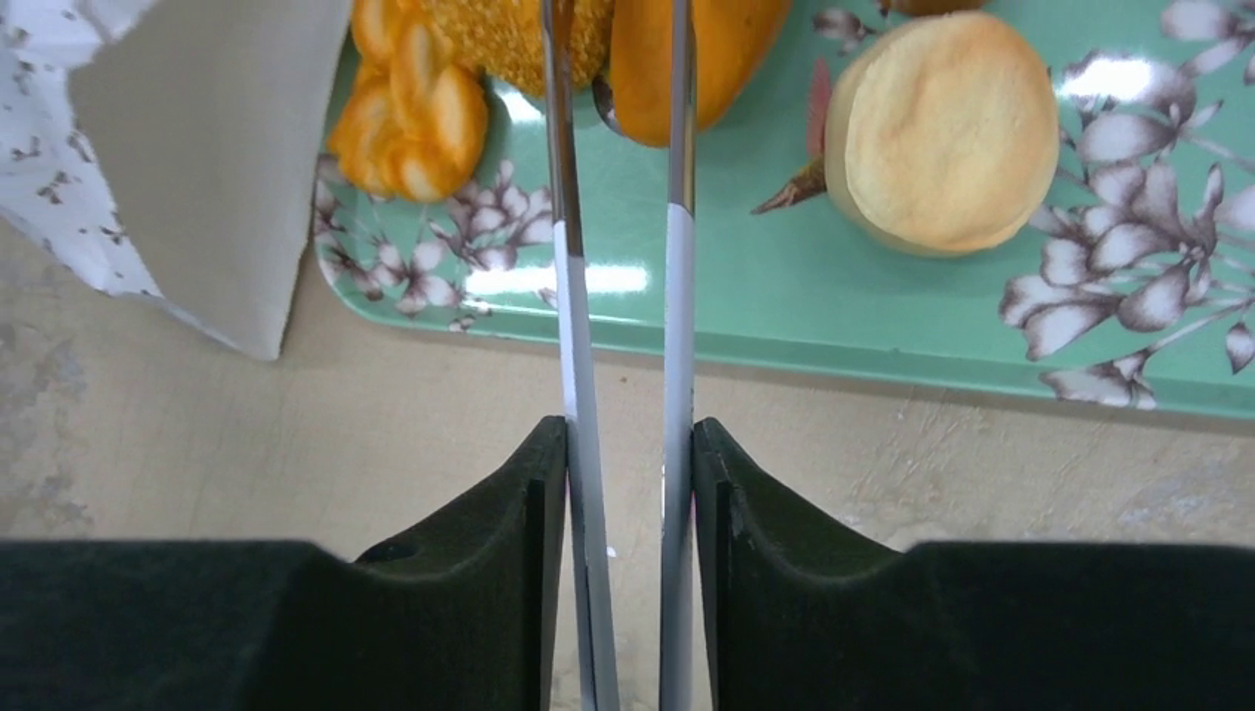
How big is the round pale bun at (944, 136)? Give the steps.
Physical span: about 7.9 cm
Edges: (861, 53), (1027, 219)
Span in pixels = sqrt((1027 - 861)^2 + (219 - 53)^2) = 235 px
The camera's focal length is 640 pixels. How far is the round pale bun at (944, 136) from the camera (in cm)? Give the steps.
Depth = focal length * physical span / span in pixels = 640 * 7.9 / 235 = 21.5 cm
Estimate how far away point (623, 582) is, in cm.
30.1
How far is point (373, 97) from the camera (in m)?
0.286
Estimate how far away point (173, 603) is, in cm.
3.3
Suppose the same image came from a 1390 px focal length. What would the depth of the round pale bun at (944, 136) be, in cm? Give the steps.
Depth = focal length * physical span / span in pixels = 1390 * 7.9 / 235 = 46.7 cm
